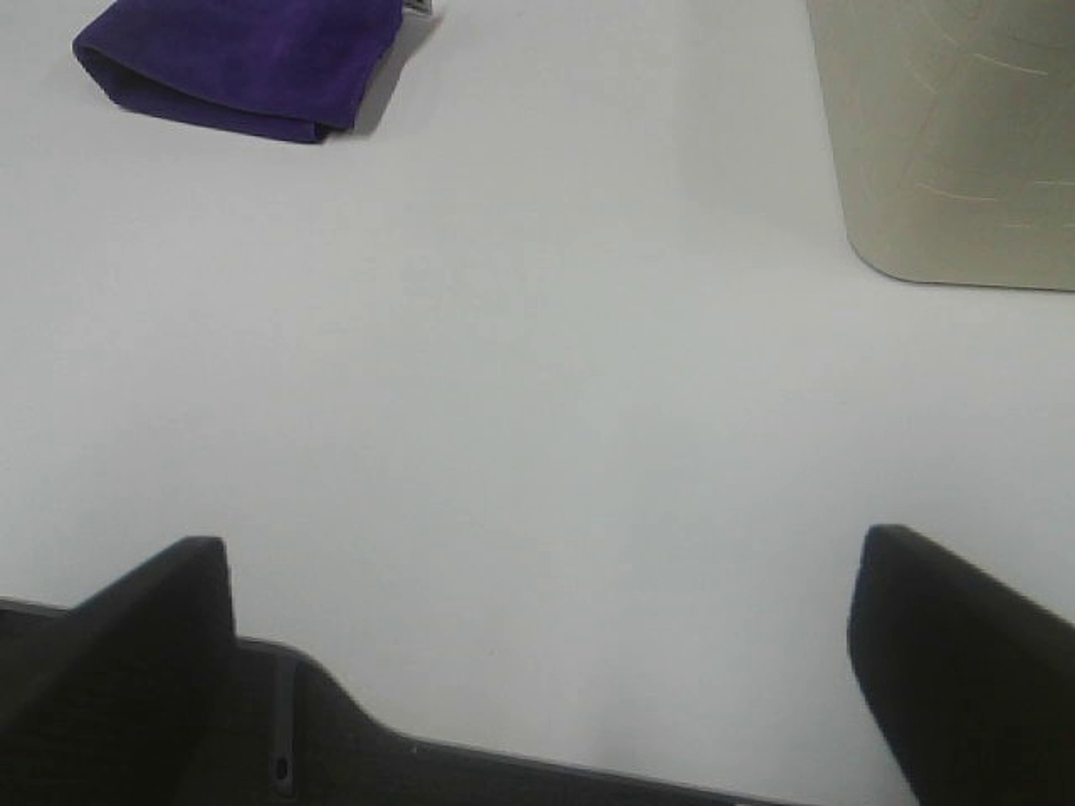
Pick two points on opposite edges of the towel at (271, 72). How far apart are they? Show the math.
True span ≈ 17.0 cm
Endpoints: (86, 72), (373, 72)
Span in pixels = 373 − 86 = 287 px
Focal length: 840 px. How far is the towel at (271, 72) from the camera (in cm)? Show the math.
Distance from the camera = focal length × true span ÷ span in pixels = 840 × 17.0 ÷ 287 = 49.8 cm
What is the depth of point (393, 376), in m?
0.414
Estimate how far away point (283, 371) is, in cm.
41.6
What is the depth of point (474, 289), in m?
0.443
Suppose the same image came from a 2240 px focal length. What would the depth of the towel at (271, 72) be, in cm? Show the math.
Distance from the camera = focal length × true span ÷ span in pixels = 2240 × 17.0 ÷ 287 = 132.7 cm
